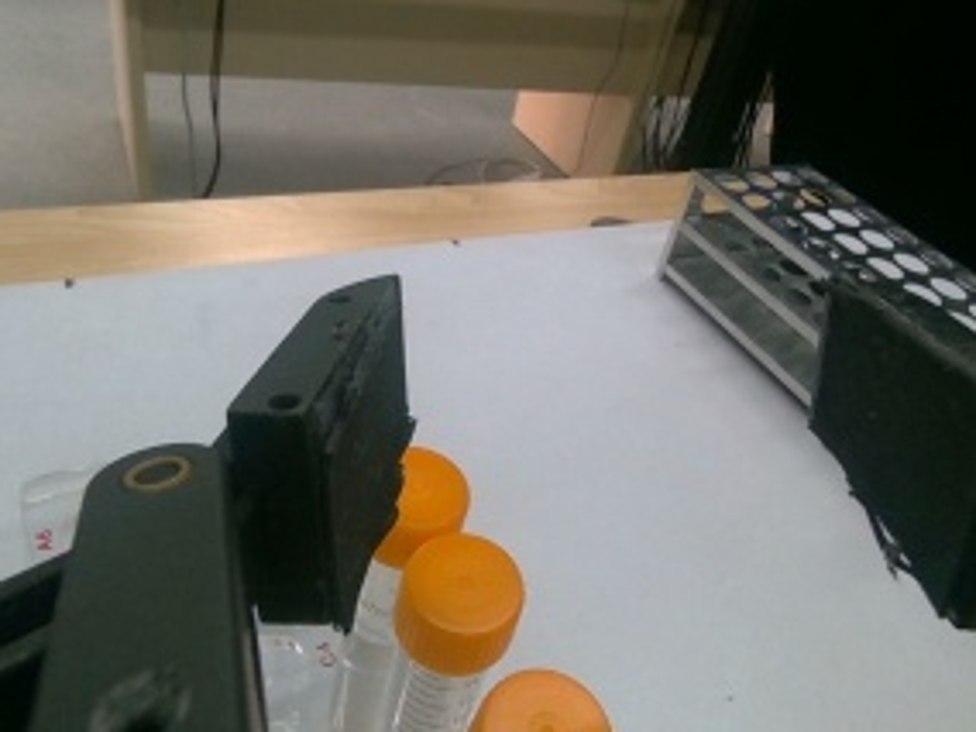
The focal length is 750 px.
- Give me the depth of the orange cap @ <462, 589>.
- It's 12.2 centimetres away.
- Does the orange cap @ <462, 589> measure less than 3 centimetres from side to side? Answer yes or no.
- Yes.
